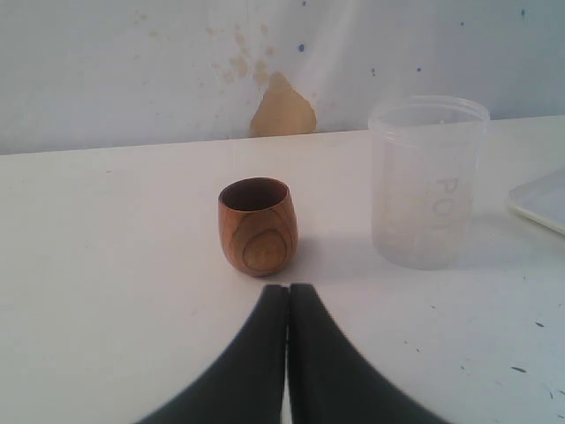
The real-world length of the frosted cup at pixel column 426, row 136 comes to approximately sixteen centimetres.
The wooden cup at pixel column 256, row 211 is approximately seven centimetres in width.
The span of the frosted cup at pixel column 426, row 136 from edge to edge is nine centimetres.
